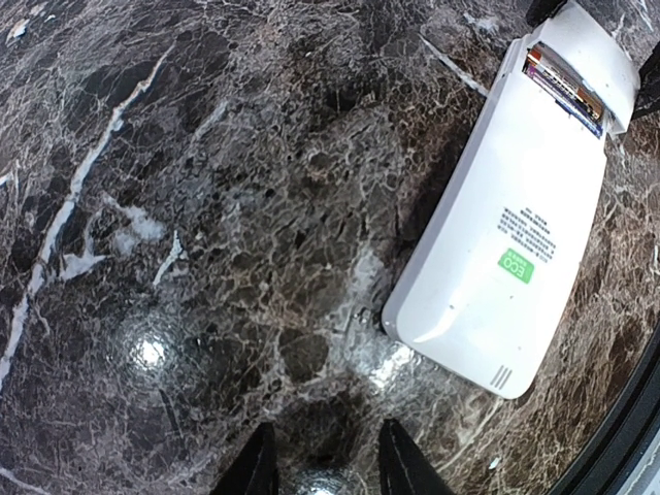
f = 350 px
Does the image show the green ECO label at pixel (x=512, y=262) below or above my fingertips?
Above
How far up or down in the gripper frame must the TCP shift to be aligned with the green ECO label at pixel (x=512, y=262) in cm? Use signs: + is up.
4
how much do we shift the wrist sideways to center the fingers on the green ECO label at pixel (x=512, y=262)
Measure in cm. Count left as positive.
-5
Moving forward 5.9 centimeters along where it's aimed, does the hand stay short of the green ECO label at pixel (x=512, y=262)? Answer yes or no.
No
